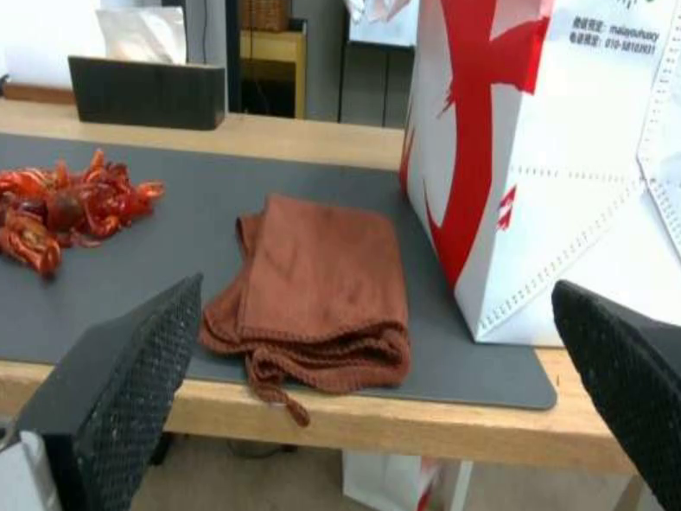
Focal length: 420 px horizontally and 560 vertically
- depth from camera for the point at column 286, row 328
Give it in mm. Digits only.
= 242
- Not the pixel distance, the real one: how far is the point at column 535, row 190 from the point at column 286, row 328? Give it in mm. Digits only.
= 162
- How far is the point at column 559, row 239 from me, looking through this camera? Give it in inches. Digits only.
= 10.5
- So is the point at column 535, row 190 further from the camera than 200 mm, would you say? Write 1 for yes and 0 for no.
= 1
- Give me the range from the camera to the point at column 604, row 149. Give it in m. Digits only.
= 0.254
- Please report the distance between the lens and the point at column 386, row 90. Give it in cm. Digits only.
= 282.6
